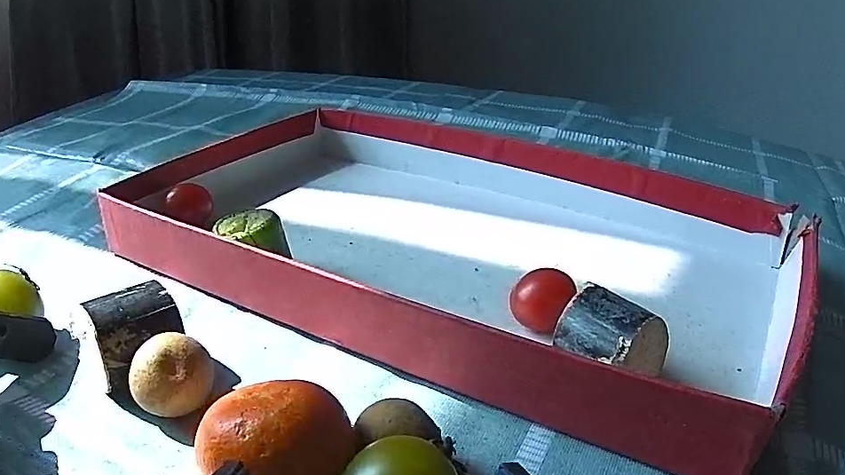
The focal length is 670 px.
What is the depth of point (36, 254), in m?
0.336
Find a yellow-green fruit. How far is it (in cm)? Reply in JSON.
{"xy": [11, 292], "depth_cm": 24.7}
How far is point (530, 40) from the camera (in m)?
1.193
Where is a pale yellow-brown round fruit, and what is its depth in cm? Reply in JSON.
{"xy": [173, 372], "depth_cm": 21.3}
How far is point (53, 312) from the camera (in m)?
0.284
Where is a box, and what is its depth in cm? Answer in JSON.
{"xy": [414, 228], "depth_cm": 34.6}
